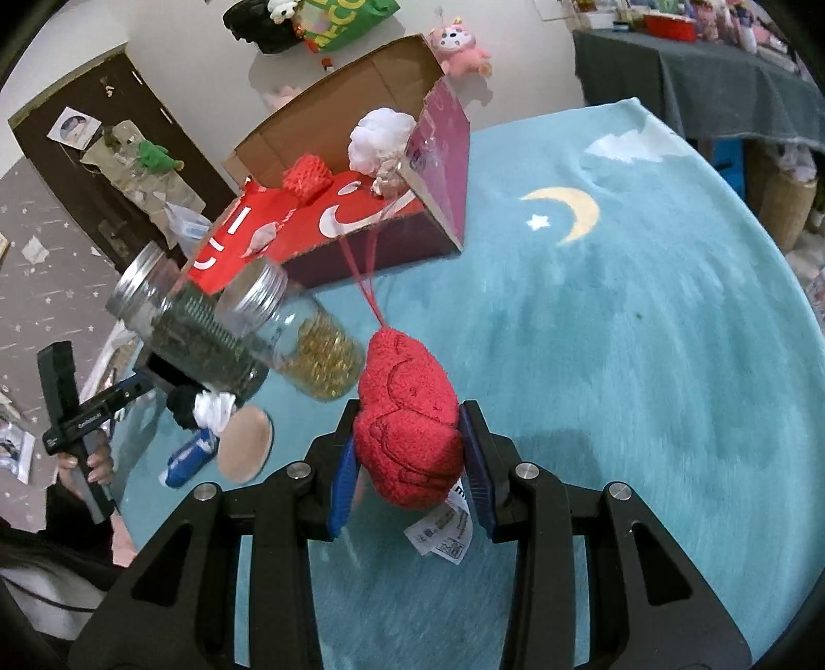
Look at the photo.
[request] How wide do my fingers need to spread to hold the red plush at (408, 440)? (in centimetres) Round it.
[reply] I'd put it at 4 cm.
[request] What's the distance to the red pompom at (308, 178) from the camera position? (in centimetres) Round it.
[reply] Approximately 37 cm.
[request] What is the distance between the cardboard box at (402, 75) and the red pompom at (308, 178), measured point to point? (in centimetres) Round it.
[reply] Looks like 18 cm.
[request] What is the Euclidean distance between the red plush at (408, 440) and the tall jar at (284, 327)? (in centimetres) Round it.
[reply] Straight line: 8 cm.
